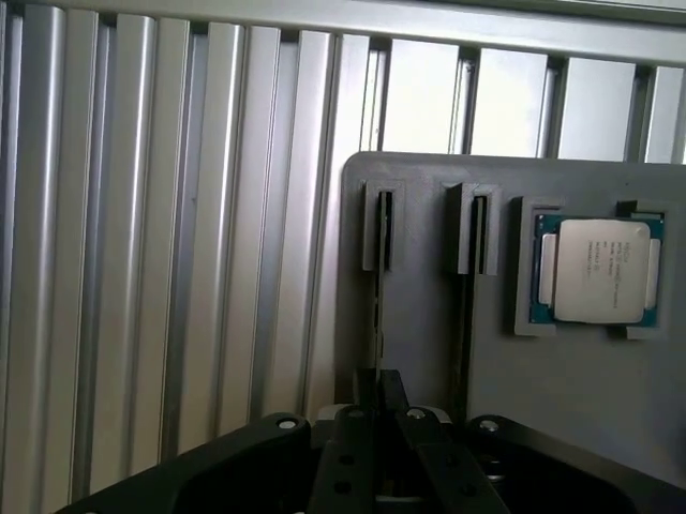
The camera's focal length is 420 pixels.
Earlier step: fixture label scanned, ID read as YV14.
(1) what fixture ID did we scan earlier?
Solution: YV14
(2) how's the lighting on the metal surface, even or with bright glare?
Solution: Bright glare near the top
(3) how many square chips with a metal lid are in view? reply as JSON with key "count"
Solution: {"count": 1}
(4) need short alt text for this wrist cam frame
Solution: Gripper over grey fixture with processor chip
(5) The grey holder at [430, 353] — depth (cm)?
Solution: 18.5
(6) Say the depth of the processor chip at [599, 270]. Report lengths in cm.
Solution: 16.9
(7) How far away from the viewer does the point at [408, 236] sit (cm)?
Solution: 18.3
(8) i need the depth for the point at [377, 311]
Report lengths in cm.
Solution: 18.2
